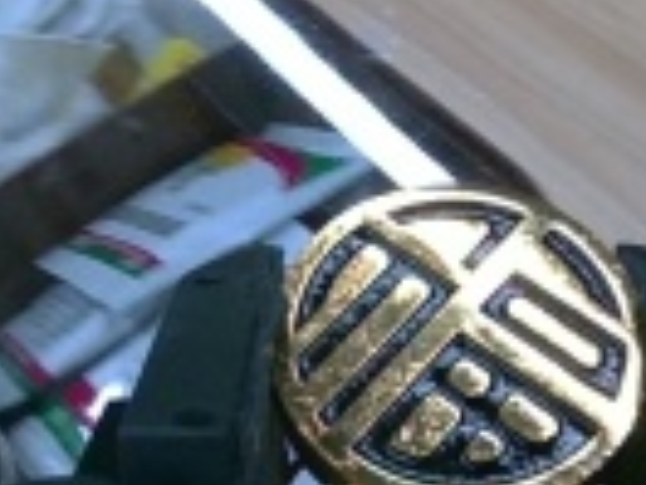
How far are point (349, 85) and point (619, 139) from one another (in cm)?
9.6

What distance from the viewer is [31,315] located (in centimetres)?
25.3

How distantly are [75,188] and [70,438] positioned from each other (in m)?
0.073

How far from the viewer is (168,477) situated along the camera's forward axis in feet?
0.236

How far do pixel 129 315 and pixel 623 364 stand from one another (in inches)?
6.52

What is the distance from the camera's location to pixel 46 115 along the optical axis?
280 mm

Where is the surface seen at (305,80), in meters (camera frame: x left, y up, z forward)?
(0.004, 0.044, 0.292)

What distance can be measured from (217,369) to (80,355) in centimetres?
16.5

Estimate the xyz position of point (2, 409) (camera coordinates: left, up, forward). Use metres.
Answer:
(0.069, -0.036, 0.230)

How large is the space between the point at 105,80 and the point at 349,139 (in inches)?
2.59

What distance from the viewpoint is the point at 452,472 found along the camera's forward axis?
0.284ft

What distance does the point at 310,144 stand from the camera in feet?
0.925

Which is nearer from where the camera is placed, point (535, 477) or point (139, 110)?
point (535, 477)

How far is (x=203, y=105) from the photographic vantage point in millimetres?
292

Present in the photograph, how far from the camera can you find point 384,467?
87mm

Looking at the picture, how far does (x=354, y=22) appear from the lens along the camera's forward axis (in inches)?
14.39

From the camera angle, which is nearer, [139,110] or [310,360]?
[310,360]

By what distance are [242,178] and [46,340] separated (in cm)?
6.3

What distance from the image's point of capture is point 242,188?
0.264 m

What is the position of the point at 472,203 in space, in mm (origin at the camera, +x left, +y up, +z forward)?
(-14, 4, 101)
